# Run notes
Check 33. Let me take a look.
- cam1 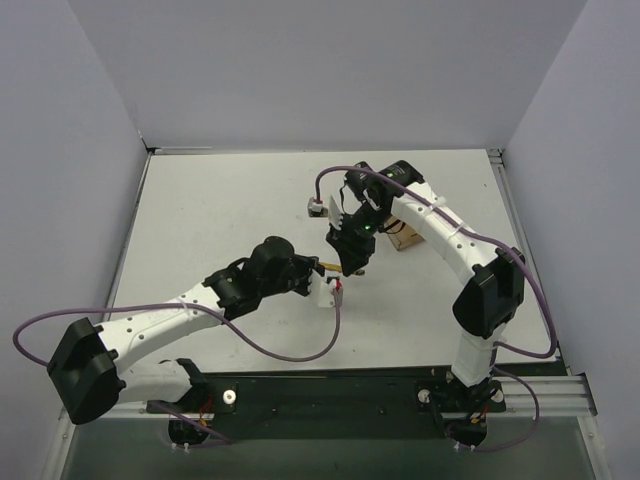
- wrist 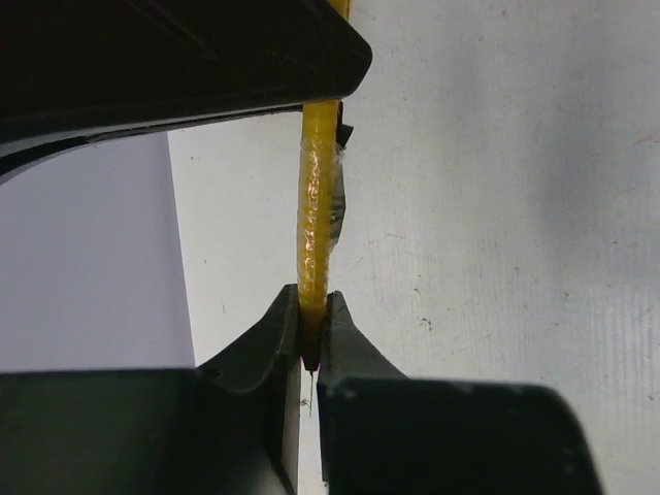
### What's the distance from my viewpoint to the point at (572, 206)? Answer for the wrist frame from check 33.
22.8 cm.

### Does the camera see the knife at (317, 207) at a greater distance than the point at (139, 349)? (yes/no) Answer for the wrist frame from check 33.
No.

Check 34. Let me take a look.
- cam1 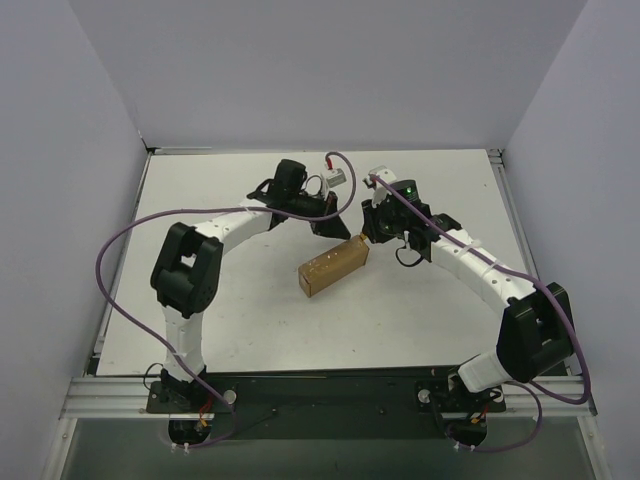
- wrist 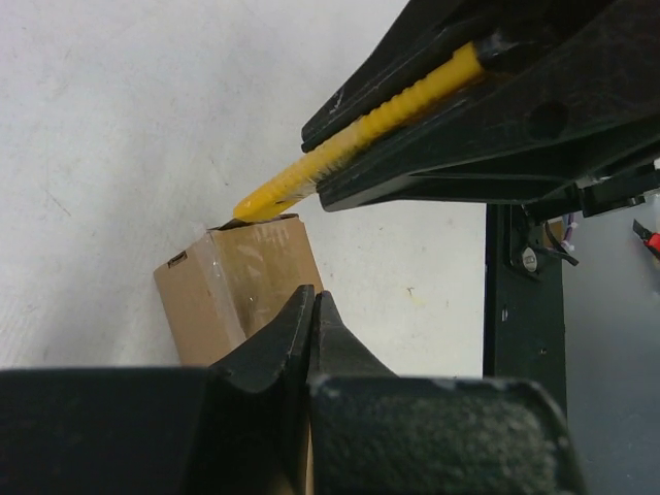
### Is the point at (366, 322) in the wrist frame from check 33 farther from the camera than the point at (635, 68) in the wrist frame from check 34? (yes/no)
Yes.

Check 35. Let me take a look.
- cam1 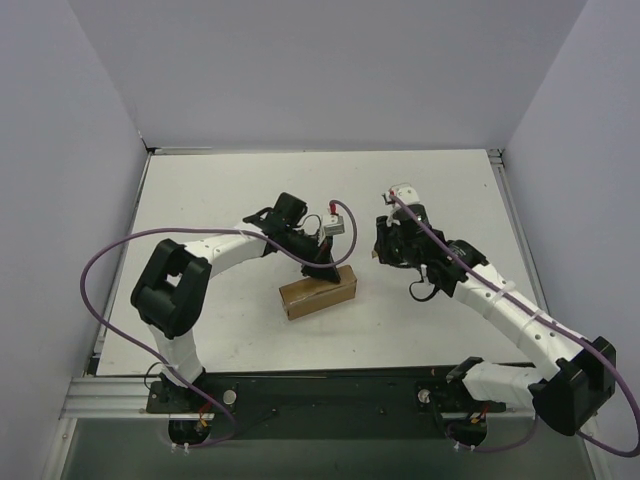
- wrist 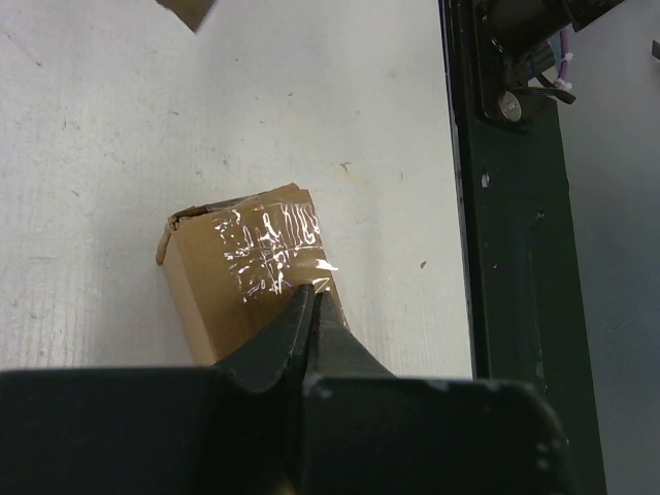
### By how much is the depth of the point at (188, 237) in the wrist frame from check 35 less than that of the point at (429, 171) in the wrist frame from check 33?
15.2 cm.

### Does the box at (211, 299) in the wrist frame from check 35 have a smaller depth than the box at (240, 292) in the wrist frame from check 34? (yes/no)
Yes.

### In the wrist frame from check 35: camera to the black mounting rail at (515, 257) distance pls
35.4 cm.

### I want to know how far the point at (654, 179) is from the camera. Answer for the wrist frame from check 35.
50.2 cm.

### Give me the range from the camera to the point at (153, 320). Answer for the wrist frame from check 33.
62.8 cm.

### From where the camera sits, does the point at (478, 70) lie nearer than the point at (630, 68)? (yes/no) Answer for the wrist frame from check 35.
Yes.

